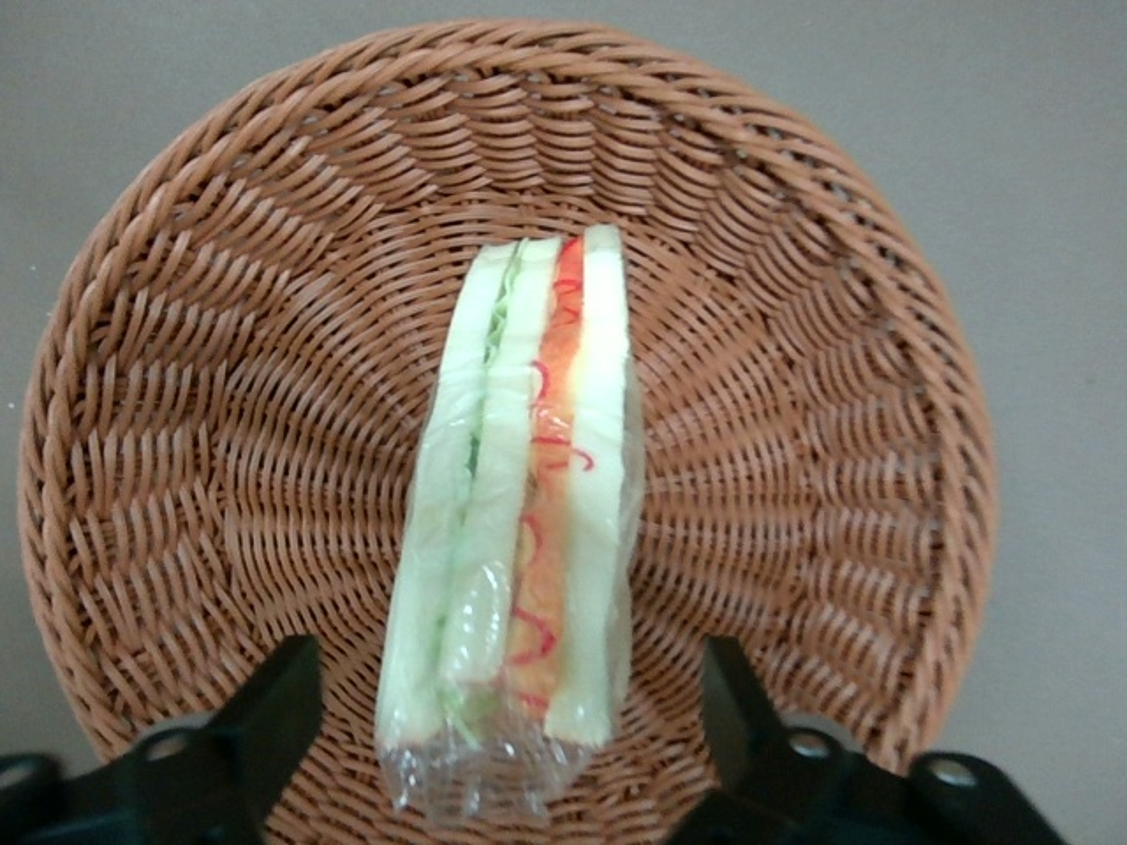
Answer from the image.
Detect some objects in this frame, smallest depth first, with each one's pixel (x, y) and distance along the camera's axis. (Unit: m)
wrapped sandwich: [504, 668], 0.137 m
brown wicker basket: [233, 377], 0.243 m

